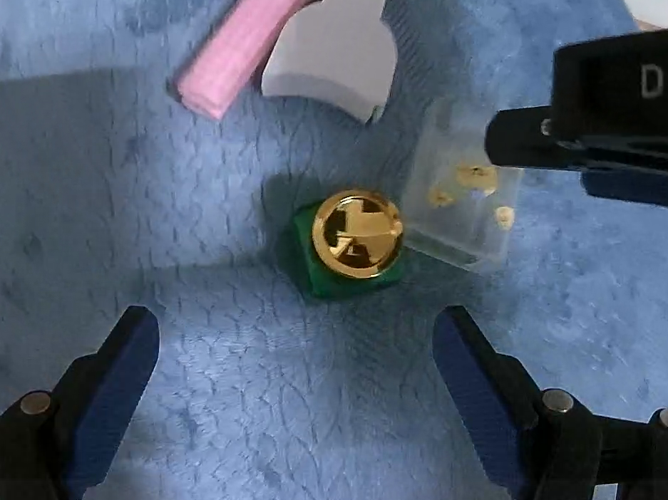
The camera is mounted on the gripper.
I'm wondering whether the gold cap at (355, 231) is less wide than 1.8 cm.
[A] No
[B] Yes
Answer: A
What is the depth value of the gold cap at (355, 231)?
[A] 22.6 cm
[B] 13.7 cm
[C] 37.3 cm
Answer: B
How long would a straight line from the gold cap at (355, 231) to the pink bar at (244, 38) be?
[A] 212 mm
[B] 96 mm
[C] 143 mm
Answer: B
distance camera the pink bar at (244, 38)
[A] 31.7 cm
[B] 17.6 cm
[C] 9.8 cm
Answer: B
